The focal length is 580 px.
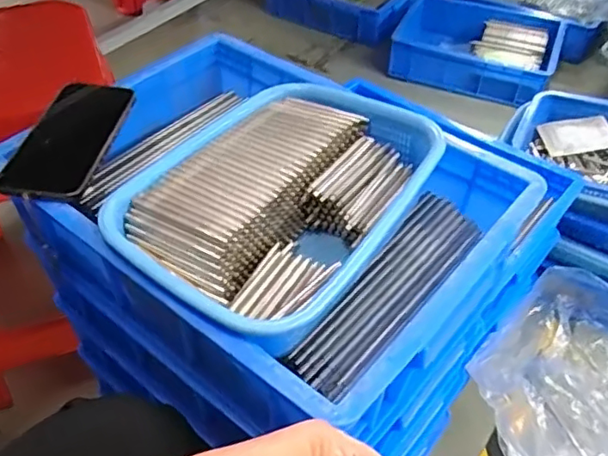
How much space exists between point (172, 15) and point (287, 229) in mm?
1245

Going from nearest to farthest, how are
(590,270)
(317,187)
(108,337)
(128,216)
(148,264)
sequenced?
(148,264) → (128,216) → (317,187) → (108,337) → (590,270)

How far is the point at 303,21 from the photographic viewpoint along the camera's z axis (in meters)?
1.76

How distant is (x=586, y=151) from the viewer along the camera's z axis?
3.222 feet

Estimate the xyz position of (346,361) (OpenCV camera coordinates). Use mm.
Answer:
(33, 105, 454)

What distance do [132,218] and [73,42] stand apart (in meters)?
0.41

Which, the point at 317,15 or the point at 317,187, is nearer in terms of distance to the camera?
the point at 317,187

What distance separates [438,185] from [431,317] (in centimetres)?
18.0

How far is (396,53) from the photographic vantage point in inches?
61.66

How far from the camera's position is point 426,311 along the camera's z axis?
1.392ft

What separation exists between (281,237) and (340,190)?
0.07 metres

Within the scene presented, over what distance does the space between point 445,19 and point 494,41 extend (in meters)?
0.18

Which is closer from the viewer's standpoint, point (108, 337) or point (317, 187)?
point (317, 187)

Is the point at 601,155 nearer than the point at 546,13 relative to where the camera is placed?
Yes

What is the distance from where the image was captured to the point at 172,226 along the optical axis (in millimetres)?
461

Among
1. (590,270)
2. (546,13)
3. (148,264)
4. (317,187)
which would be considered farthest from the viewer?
(546,13)

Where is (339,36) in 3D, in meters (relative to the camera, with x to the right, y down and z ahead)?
(0.103, -0.571, 1.779)

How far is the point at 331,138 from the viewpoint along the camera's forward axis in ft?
1.84

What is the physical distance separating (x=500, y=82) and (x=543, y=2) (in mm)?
383

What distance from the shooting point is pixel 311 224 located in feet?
1.80

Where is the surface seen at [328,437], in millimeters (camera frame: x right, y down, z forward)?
(13, 109, 300)

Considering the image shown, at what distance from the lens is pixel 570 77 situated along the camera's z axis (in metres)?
1.63

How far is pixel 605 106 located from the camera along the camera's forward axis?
1051 mm
